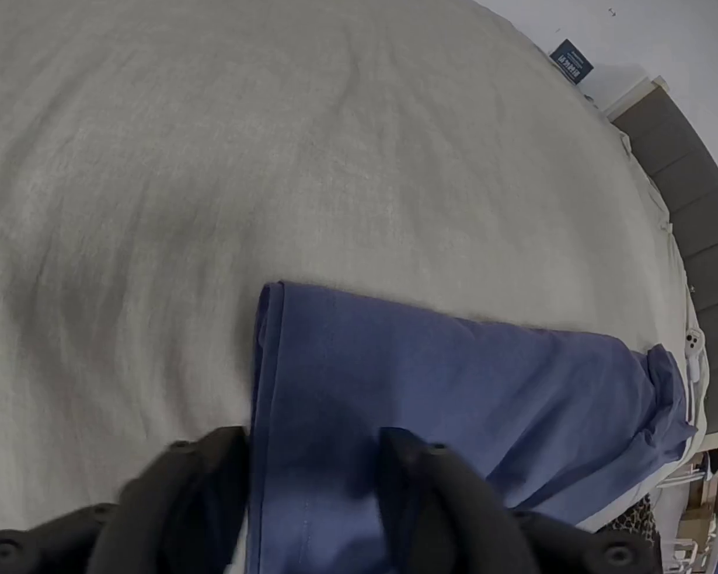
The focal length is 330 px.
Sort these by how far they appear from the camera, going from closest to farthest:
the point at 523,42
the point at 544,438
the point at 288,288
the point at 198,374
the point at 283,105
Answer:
1. the point at 198,374
2. the point at 288,288
3. the point at 283,105
4. the point at 544,438
5. the point at 523,42

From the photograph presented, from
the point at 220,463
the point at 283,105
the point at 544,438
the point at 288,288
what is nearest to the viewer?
the point at 220,463

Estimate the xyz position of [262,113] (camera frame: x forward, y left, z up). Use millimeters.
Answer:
(153, 49, 92)

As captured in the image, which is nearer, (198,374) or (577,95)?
(198,374)

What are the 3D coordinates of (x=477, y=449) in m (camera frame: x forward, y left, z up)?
(0.160, -0.066, -0.087)

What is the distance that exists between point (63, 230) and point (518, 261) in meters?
0.264

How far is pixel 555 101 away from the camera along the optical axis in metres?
0.499

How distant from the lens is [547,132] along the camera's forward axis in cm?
37.5

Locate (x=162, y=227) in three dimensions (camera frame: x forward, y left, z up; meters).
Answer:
(0.112, 0.076, 0.024)

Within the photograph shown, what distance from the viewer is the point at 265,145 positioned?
0.148 m

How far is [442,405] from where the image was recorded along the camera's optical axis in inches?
5.86

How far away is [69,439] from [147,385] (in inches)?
1.41

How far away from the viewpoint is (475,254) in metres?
0.199

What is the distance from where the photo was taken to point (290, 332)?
0.122 metres

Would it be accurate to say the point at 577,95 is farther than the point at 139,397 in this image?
Yes

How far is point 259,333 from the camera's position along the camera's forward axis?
0.388 ft

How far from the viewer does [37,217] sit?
0.278ft

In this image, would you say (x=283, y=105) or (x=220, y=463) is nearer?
(x=220, y=463)

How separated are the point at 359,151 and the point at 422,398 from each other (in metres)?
0.133

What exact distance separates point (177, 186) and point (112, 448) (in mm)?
105

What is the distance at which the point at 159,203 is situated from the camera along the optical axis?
114 millimetres

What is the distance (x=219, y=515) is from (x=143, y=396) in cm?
4.7

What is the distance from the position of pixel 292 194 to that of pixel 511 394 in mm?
162
